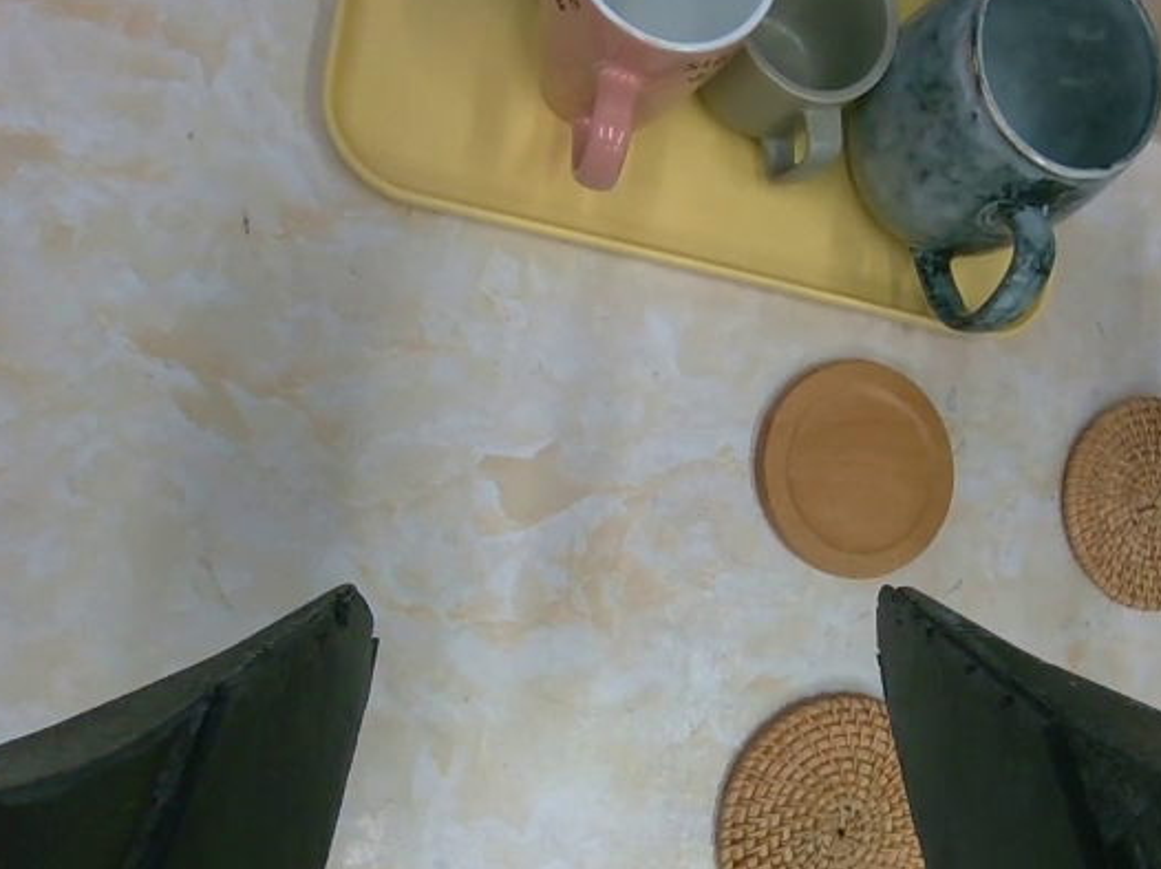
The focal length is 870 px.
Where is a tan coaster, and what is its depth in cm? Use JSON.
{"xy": [857, 448], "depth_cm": 35.6}
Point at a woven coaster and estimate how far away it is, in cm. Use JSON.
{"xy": [817, 841], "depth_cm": 34.6}
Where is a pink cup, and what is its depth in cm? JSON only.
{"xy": [636, 36], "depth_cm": 24.5}
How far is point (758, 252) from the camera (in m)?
0.349
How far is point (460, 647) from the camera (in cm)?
31.4
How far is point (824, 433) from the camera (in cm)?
35.2
